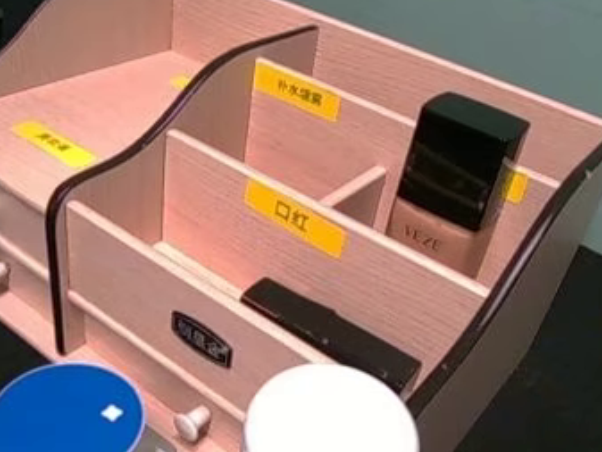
3D dist the point at (406, 179) to the point at (272, 20): 16cm.
depth to the point at (493, 102): 34cm.
extra camera distance the point at (86, 13) compared to the point at (131, 172): 8cm.
distance camera to the point at (272, 20): 40cm.
camera range to the point at (377, 354): 27cm.
